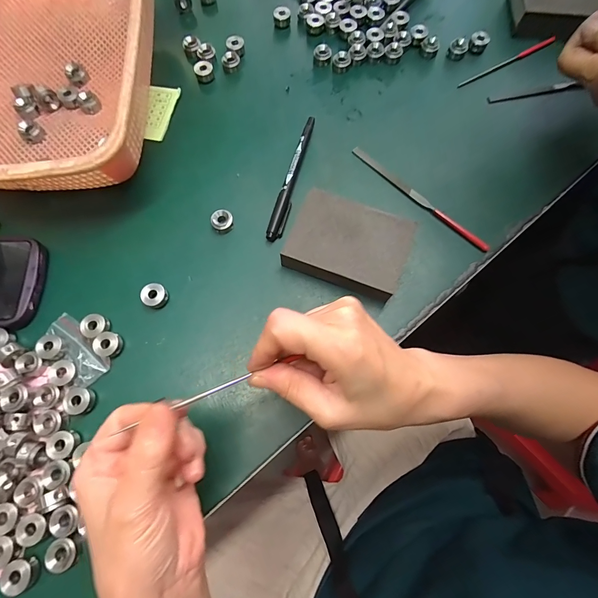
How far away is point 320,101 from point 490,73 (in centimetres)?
18.1

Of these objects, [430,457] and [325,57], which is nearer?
[325,57]

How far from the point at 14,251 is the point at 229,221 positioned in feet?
0.602

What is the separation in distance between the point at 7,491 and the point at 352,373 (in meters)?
0.257

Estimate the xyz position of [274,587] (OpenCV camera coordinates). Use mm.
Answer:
(-30, 353, 402)

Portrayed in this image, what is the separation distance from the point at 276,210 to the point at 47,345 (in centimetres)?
21.9

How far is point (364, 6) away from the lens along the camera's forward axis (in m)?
0.368

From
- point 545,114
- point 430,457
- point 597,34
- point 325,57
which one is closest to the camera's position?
point 597,34

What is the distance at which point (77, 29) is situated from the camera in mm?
339

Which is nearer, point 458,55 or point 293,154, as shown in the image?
point 293,154

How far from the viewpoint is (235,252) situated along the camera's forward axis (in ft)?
0.976

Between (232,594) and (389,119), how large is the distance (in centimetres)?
58.3

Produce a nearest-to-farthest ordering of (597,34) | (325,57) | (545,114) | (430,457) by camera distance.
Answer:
(597,34), (545,114), (325,57), (430,457)

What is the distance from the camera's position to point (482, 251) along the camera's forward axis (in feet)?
0.953

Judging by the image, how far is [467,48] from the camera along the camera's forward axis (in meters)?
0.356

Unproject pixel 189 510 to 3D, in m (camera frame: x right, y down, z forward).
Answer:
(-0.065, 0.125, 0.195)

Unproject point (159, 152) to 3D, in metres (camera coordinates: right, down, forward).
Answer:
(-0.139, -0.146, 0.328)

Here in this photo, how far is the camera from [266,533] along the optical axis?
1.464 feet

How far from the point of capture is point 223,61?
13.91 inches

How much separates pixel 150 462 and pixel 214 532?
15.33 inches

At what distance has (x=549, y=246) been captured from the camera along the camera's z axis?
445 millimetres

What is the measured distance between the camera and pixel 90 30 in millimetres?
339

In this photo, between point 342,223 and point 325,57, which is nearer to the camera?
point 342,223
